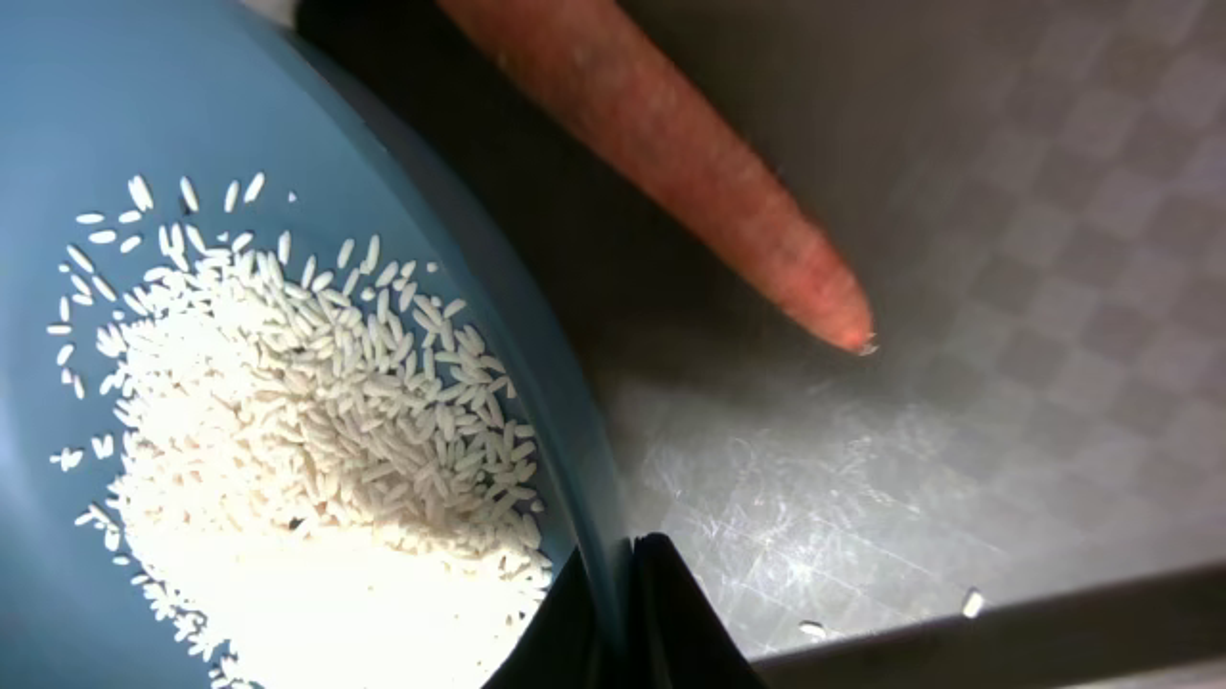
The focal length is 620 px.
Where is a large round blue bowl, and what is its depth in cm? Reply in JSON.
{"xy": [163, 88], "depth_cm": 12.3}
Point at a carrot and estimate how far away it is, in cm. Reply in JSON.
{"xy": [567, 46], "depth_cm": 12.5}
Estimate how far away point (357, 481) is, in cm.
13.6
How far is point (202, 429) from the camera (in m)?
0.144
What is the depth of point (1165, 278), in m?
0.131
